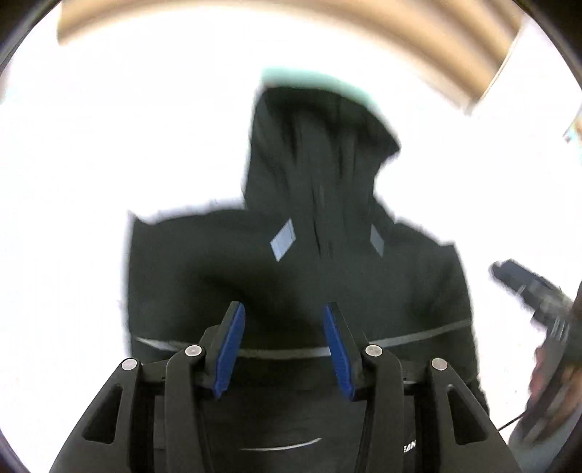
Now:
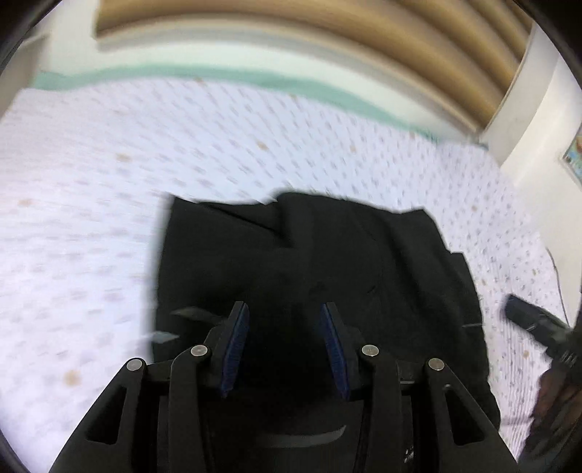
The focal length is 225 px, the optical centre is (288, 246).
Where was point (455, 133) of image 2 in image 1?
[448, 104]
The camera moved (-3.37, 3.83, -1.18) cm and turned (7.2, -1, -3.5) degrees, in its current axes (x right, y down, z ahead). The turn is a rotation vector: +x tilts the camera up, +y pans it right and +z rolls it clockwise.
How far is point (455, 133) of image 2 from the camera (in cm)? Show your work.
In image 1: (448, 104)
Lens distortion: too large to triangulate
Depth ≈ 57.5 cm
